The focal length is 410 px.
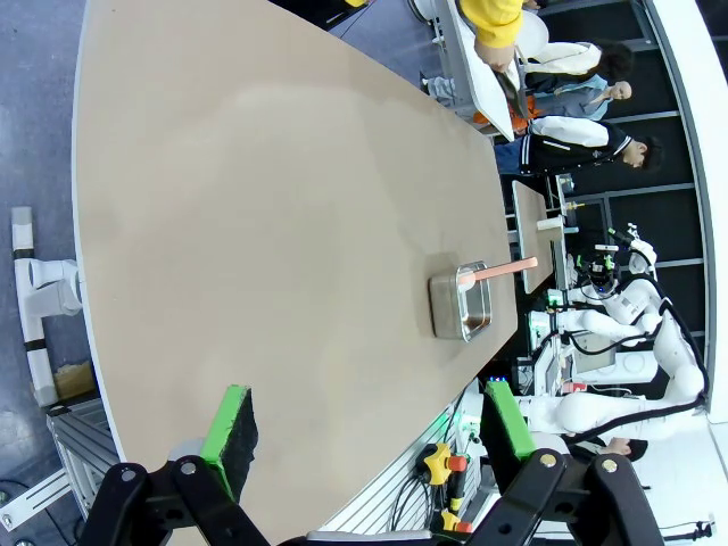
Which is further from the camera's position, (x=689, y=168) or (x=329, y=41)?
(x=689, y=168)

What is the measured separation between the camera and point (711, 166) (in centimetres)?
313.2

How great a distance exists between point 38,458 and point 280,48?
106.4 centimetres

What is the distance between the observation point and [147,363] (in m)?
0.265

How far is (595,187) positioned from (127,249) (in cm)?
482.0

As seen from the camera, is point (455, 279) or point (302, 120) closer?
point (302, 120)

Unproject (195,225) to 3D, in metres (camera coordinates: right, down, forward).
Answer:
(-0.135, -0.043, 0.313)

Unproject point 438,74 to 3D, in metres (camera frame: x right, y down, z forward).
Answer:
(0.687, -1.865, 3.410)

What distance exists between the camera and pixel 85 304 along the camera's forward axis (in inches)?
9.11

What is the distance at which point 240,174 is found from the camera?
35.7 cm

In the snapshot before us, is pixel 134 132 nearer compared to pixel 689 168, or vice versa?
pixel 134 132

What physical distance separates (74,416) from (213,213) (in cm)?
72.7

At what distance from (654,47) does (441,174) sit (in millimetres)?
4800

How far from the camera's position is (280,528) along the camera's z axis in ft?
1.137

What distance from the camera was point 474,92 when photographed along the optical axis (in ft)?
3.908

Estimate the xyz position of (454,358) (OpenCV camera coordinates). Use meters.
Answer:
(0.170, 0.148, 0.747)

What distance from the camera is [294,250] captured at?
411 mm

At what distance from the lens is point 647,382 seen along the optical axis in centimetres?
385.1

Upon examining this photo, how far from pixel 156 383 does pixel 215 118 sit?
23.0 centimetres

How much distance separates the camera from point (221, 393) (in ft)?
1.037

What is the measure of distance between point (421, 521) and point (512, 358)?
1370 mm

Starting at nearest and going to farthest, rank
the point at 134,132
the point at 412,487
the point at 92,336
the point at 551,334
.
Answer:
the point at 92,336
the point at 134,132
the point at 412,487
the point at 551,334

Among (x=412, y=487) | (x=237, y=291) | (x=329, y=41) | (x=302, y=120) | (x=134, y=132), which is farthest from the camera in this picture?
(x=412, y=487)
